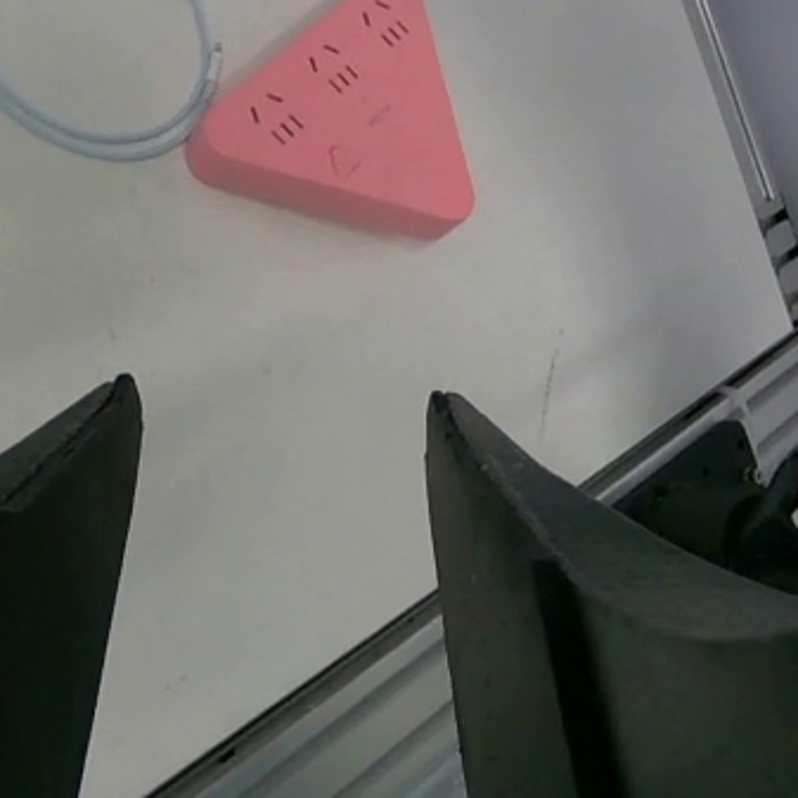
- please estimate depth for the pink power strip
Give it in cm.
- The depth is 42.3 cm.
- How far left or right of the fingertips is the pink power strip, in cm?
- Something like 1.2 cm right.
